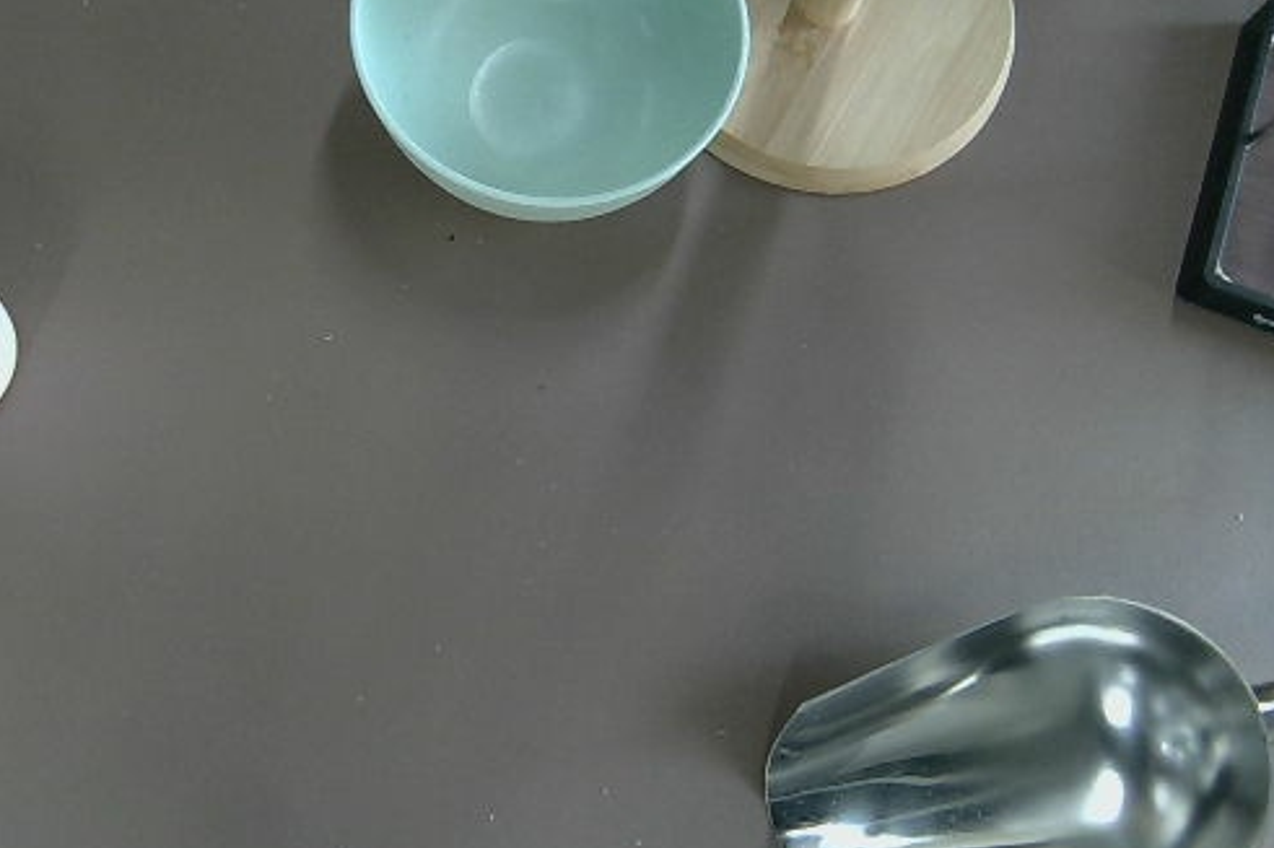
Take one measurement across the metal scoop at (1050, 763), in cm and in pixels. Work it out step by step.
Actual size ≈ 15.1 cm
Opposite edges: (768, 771), (1266, 757)
Size in the image = √((1266 - 768)² + (771 - 757)²) = 498 px
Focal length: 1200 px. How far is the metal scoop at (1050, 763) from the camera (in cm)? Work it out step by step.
Distance = focal length × actual size / size in the image = 1200 × 15.1 / 498 = 36.4 cm
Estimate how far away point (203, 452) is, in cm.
41.3
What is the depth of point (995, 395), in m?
0.433
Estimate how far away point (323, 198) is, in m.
0.440
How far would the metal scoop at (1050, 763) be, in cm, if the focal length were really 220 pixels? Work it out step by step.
Distance = focal length × actual size / size in the image = 220 × 15.1 / 498 = 6.7 cm
